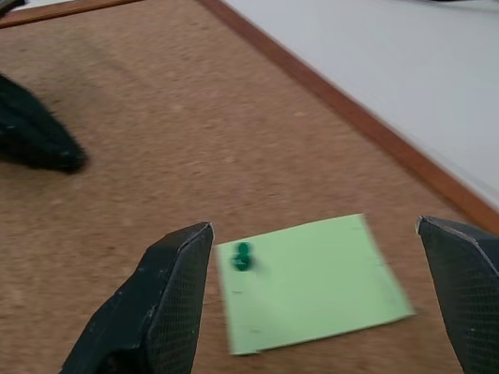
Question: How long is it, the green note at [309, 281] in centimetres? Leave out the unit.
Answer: 7

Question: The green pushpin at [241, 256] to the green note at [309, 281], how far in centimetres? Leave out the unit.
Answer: 3

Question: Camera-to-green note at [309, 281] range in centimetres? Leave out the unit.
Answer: 16

